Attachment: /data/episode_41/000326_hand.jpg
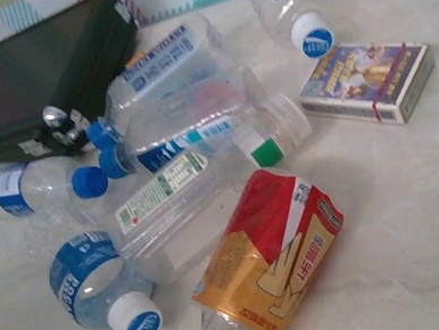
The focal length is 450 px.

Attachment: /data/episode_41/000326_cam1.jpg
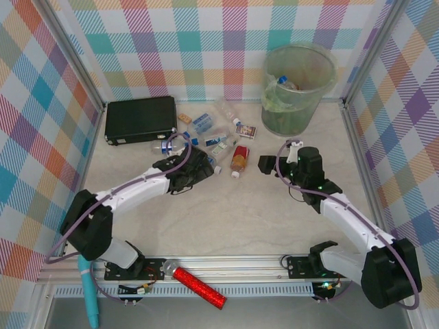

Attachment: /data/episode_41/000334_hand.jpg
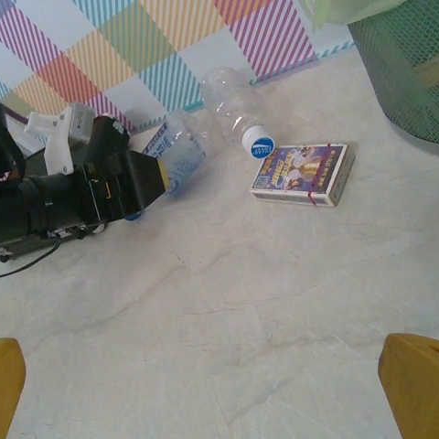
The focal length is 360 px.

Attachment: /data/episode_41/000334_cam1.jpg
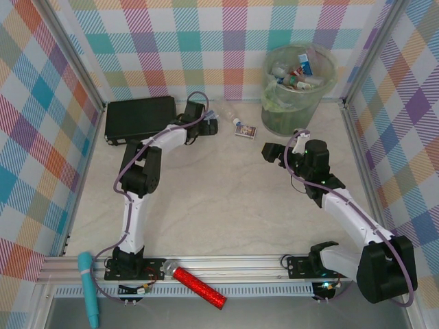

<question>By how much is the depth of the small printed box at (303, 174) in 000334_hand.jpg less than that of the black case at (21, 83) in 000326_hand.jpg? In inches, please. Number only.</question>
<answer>6.6</answer>
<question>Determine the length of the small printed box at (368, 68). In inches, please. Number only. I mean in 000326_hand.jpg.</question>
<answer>3.7</answer>
